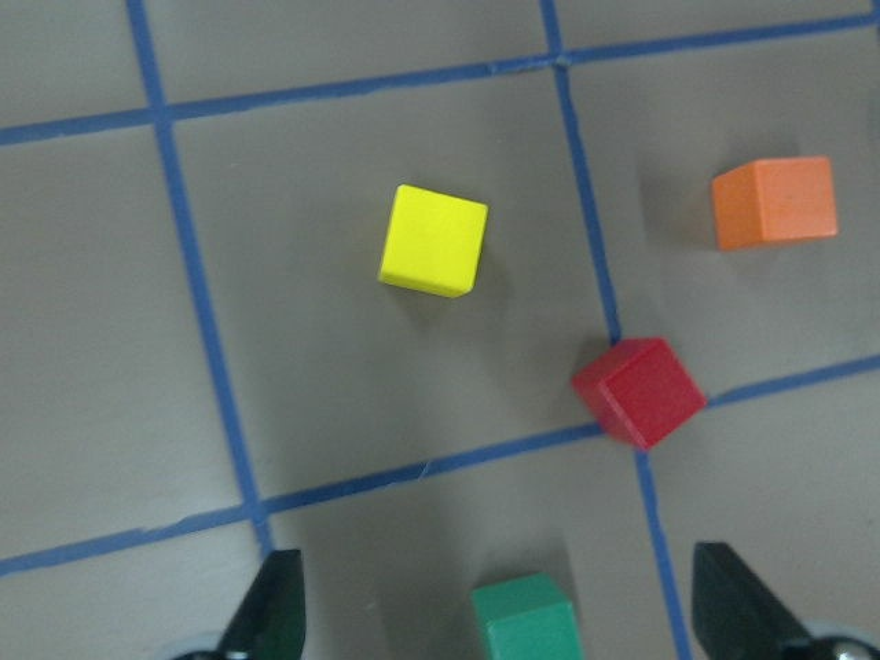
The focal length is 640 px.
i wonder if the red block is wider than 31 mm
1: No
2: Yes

2: Yes

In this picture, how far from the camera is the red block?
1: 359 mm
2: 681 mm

1: 359 mm

